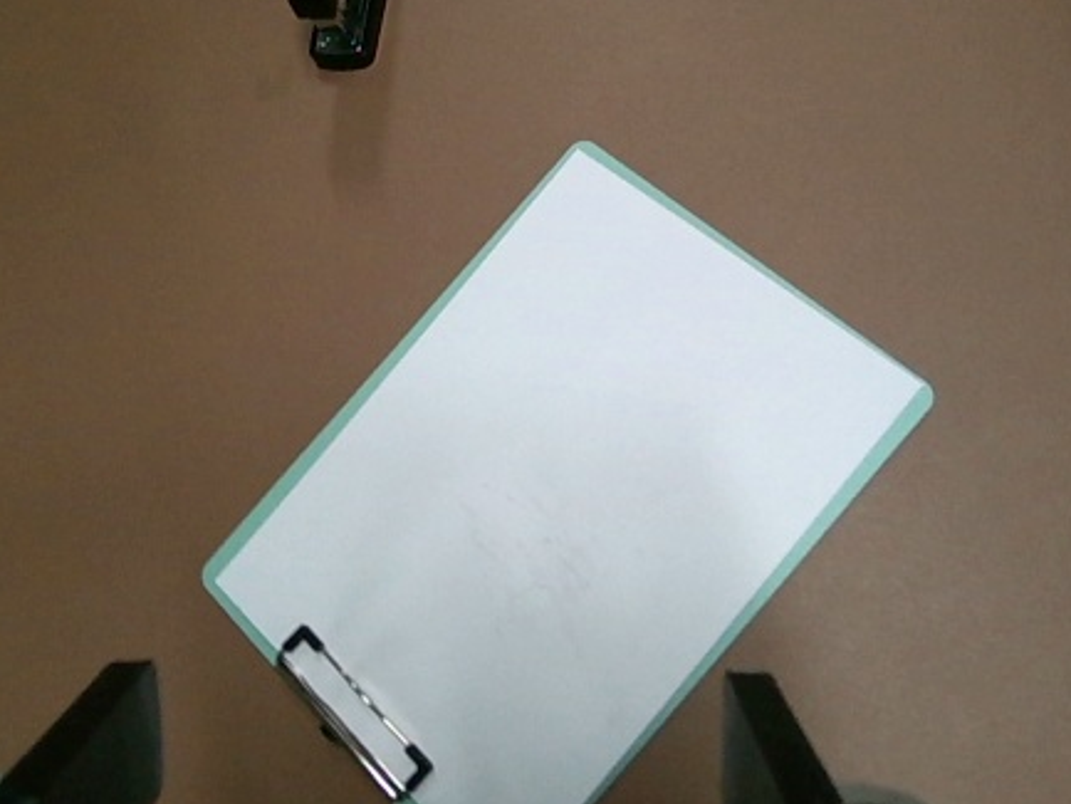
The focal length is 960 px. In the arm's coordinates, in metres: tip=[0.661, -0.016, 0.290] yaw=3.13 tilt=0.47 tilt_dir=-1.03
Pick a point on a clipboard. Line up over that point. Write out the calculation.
Clipboard: at (537, 525)
Where the gripper would land: (649, 644)
Offset right in the picture ~ -0.051 m
Offset up in the picture ~ 0.054 m
Picture right, in the arm's axes = (cos(yaw), sin(yaw)) = (cos(3.13), sin(3.13)) = (-1.000, 0.012)
Picture up, in the arm's axes = (-sin(yaw), cos(yaw)) = (-0.012, -1.000)
Move = offset right * picture right + offset up * picture up = -0.051 * (-1.000, 0.012) + 0.054 * (-0.012, -1.000) = (0.050, -0.055) m
Target = tip + move = (0.661, -0.016) + (0.050, -0.055) = (0.711, -0.071) m
Distance to move = sqrt(0.050**2 + (-0.055)**2) = 0.074 m
Already lined up (within 0.02 m)? 0.074 >= 0.02, so no
